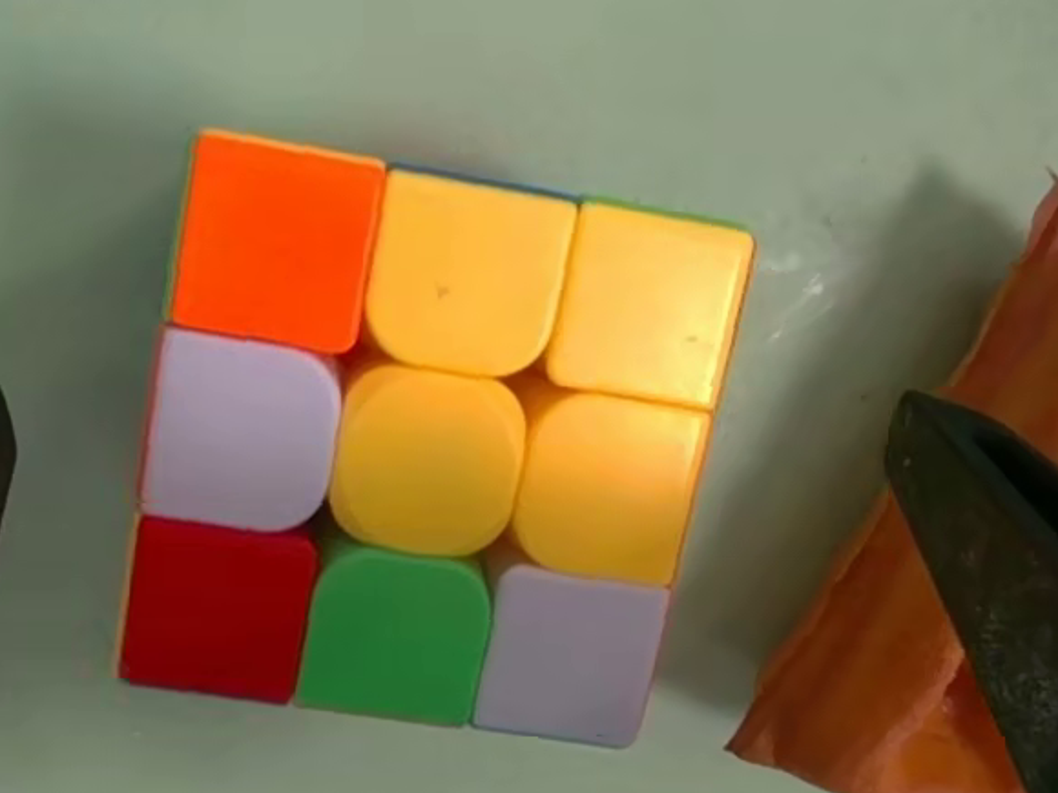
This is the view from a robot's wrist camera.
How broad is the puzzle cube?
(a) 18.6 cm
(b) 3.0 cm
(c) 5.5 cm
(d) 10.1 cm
c
